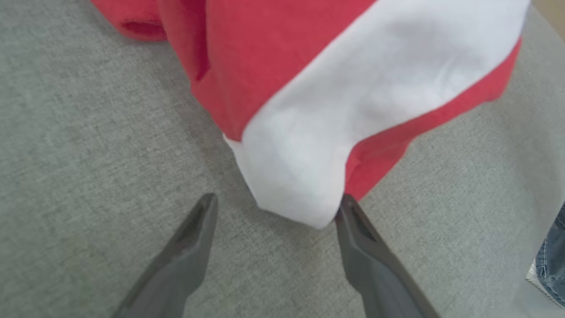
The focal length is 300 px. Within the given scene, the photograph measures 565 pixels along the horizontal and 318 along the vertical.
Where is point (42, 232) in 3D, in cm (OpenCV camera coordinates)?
(-7.0, 2.1, 8.1)

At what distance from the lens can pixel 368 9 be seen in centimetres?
6.9

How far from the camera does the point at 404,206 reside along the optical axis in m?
0.14

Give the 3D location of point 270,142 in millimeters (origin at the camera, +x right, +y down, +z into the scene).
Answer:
(-3, -4, 78)

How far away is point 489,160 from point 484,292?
82 mm

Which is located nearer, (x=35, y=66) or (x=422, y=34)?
(x=422, y=34)

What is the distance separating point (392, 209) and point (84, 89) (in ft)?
0.44

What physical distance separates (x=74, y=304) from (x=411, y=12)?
117 mm

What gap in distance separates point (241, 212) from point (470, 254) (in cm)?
12.0

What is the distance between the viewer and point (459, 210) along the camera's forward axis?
15.7 centimetres

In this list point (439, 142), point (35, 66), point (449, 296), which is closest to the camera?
point (35, 66)

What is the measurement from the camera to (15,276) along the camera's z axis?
7.5 cm

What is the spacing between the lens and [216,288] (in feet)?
0.31

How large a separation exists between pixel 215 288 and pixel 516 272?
0.16 meters

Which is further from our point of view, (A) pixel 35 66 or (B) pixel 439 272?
(B) pixel 439 272

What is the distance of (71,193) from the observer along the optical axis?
8.8 cm

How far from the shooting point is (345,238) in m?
0.09

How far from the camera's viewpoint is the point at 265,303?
100 mm

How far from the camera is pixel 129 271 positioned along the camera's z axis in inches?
3.40

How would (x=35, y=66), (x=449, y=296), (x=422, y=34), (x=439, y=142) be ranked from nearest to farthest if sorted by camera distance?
(x=422, y=34) < (x=35, y=66) < (x=449, y=296) < (x=439, y=142)

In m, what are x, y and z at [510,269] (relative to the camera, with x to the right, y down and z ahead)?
(0.121, 0.059, 0.155)

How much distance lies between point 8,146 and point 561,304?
1.02 meters

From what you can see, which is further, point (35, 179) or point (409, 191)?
point (409, 191)
